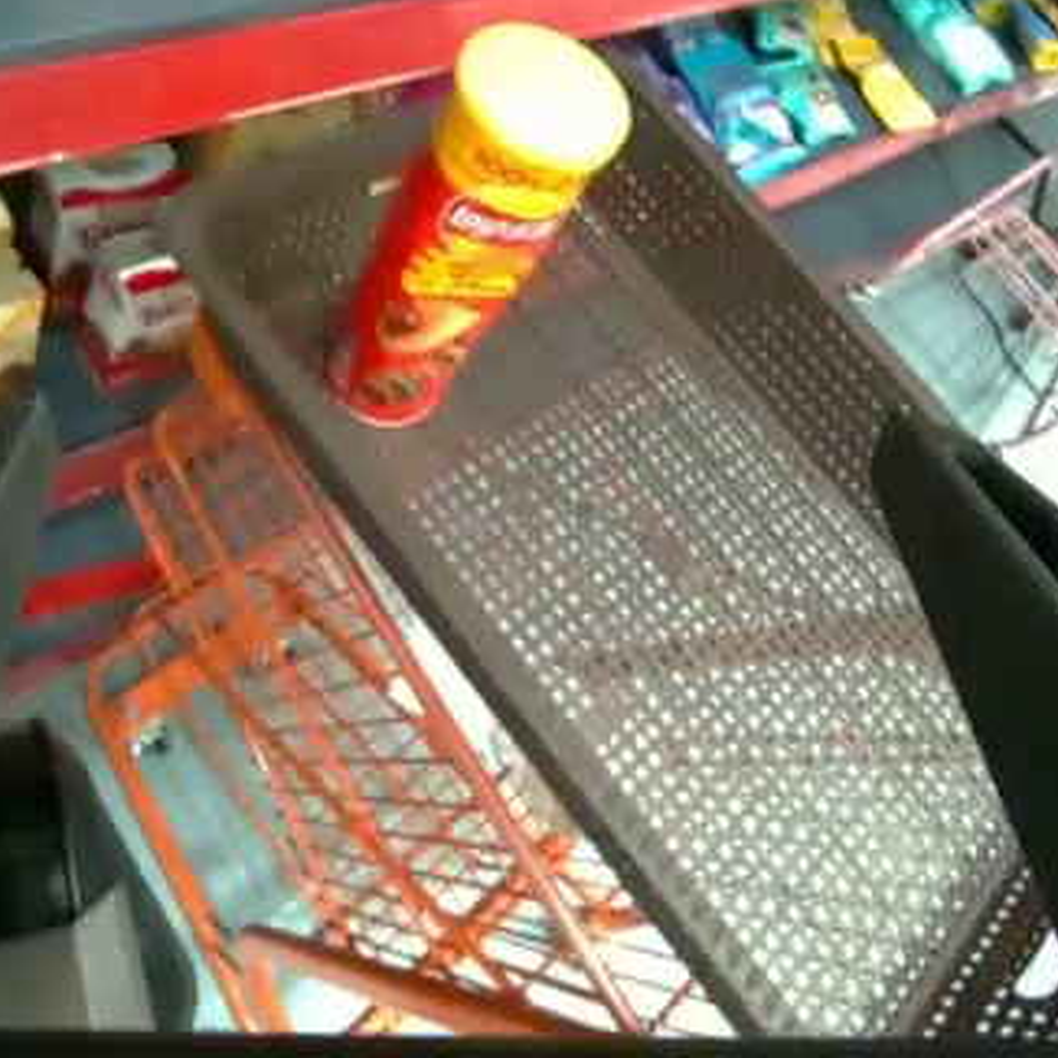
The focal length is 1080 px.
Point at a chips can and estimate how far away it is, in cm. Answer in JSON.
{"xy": [537, 115], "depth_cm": 39.6}
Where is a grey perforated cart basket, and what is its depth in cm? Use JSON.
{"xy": [615, 520], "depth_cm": 59.7}
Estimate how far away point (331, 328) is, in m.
0.56
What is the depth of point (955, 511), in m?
0.10
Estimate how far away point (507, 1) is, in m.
0.56
